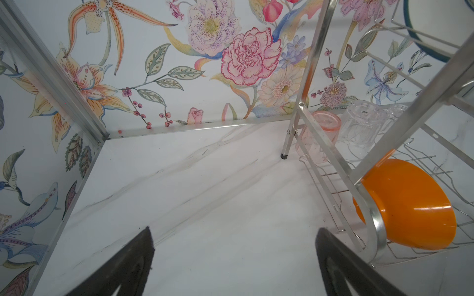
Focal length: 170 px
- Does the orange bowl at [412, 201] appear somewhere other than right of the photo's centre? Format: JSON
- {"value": "no"}
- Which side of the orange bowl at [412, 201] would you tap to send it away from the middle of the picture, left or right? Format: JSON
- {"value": "left"}
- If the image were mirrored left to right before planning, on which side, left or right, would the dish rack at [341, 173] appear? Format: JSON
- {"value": "left"}
